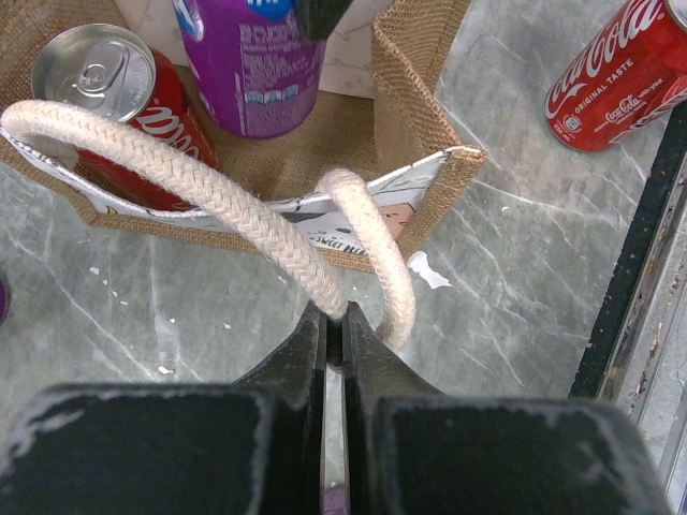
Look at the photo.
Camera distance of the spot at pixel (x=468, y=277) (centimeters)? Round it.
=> 29 centimeters.
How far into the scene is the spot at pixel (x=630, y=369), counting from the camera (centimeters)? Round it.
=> 29 centimeters.
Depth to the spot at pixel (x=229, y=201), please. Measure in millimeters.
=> 108 millimeters.
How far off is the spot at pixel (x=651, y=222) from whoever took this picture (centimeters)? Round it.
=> 32 centimeters.
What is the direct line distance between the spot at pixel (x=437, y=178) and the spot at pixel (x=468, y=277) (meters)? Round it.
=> 0.15 meters.
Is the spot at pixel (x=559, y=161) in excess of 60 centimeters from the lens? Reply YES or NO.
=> NO.
